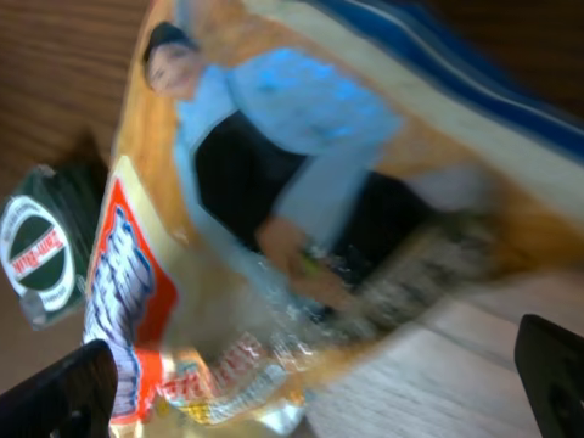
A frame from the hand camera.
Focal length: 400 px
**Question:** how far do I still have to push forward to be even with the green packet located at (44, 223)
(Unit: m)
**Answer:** I'd say 0.087 m.

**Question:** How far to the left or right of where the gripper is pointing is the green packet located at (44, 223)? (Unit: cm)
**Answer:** 11.6 cm to the left or so.

